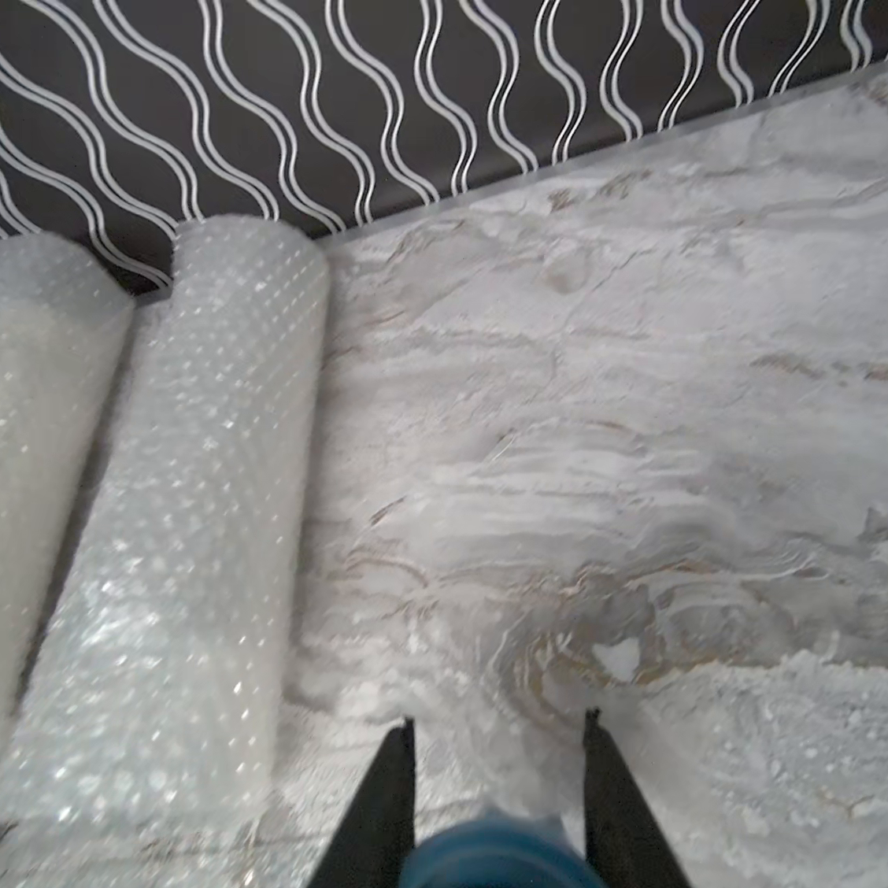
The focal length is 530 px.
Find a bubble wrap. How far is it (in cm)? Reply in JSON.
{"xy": [149, 716], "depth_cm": 20.3}
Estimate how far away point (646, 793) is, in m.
0.221
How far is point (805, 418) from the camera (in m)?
0.274
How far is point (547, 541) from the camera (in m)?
0.275
